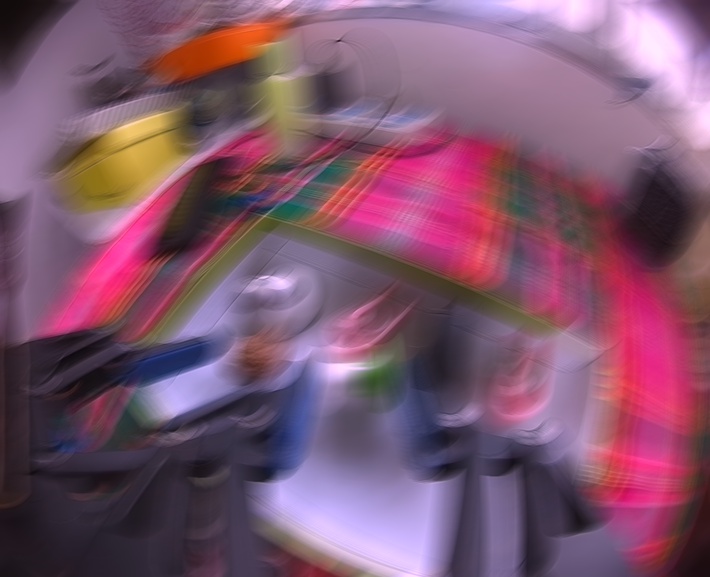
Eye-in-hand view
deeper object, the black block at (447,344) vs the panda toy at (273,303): the panda toy
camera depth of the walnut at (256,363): 13 cm
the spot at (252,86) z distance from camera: 39 cm
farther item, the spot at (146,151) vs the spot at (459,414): the spot at (146,151)
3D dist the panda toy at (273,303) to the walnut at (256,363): 4 cm
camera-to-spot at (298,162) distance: 29 cm
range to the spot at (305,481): 11 cm
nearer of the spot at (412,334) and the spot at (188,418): the spot at (188,418)
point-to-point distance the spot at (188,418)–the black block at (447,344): 12 cm
